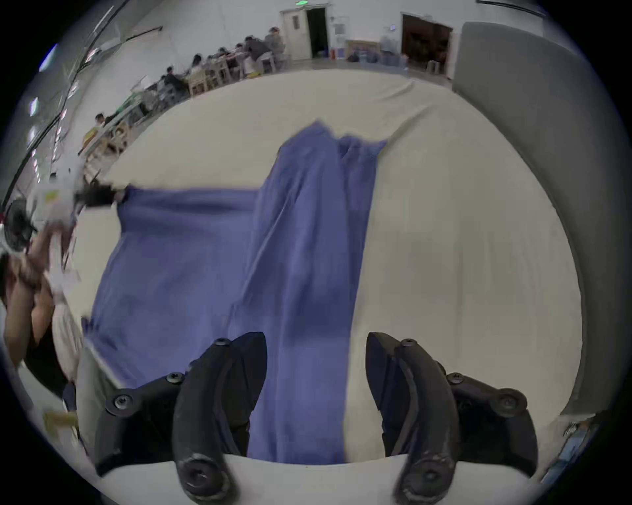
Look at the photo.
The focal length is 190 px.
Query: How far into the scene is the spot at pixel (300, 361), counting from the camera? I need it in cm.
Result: Around 16.0 cm
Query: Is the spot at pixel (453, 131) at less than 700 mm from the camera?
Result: Yes
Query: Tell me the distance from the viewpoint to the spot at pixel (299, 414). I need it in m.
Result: Around 0.137 m
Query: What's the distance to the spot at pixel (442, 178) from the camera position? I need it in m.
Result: Around 0.244 m
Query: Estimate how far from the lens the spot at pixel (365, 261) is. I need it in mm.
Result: Around 196 mm
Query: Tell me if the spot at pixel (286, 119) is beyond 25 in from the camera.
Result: No
